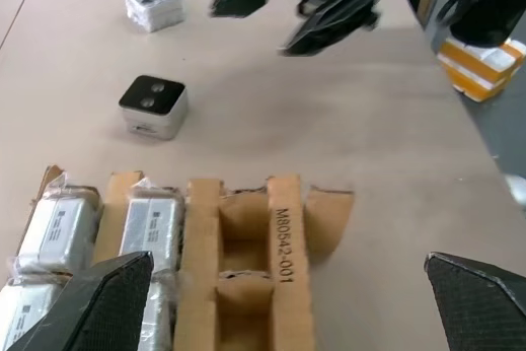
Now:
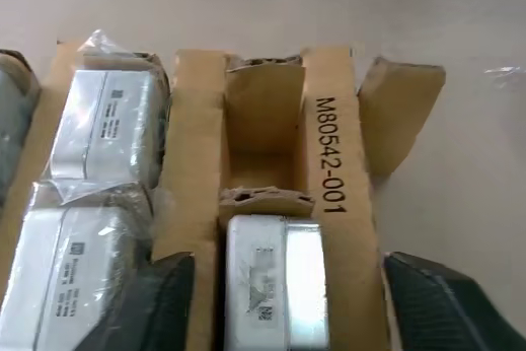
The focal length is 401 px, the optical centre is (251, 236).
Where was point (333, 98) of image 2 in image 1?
[287, 209]
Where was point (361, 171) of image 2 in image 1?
[303, 256]
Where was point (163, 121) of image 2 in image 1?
[182, 226]
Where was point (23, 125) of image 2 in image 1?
[95, 230]
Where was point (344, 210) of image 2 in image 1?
[291, 281]
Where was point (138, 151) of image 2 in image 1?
[170, 249]
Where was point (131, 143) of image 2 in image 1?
[166, 244]
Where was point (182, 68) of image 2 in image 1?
[193, 190]
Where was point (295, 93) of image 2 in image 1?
[263, 207]
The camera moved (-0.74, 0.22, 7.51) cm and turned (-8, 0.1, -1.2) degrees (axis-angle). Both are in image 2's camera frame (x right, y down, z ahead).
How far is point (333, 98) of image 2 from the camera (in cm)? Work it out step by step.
Match in image 1: (287, 209)
Lens distortion: small
With the camera's turn undone = (287, 209) rotated by (8, -0.1, 1.2) degrees = (288, 153)
Shift in y = 153 - 98 = 55 px
Pixels from centre = 153 - 236 = -83 px
Depth = (focal length * move down - pixels from centre * move ahead) / shift = (401 * 0.22 - (-83) * 7.51) / 55 = (88.22 - (-623.33)) / 55 = 711.55 / 55 = 12.9 cm
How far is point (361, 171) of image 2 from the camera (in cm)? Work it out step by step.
Match in image 1: (303, 256)
Lens distortion: small
With the camera's turn undone = (303, 256) rotated by (8, -0.1, 1.2) degrees = (303, 201)
Shift in x = 303 - 361 = -58 px
Pixels from centre = 303 - 251 = 52 px
Depth = (focal length * move right - pixels from centre * move ahead) / shift = (401 * (-0.74) - 52 * 7.51) / (-58) = (-296.74 - 390.52) / (-58) = -687.26 / (-58) = 11.8 cm
